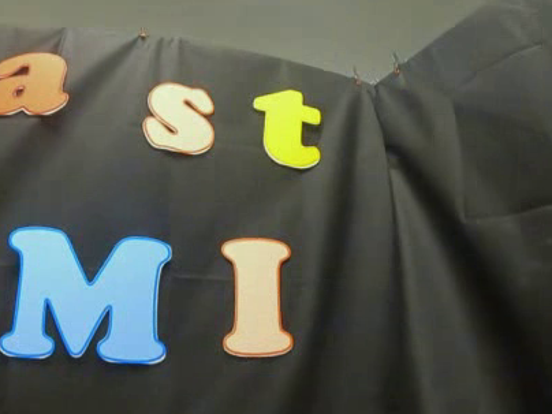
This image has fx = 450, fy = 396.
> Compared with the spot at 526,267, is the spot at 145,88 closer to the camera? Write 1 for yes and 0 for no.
0
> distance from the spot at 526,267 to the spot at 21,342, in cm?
Approximately 102.3 cm.
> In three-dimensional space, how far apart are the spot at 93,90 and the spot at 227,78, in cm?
Around 39.2 cm, point to point.
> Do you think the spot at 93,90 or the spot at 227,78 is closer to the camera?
The spot at 93,90 is nearer the lens.
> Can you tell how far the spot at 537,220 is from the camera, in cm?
Depth: 79.2 cm.
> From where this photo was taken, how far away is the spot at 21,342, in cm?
About 70.5 cm from the camera.
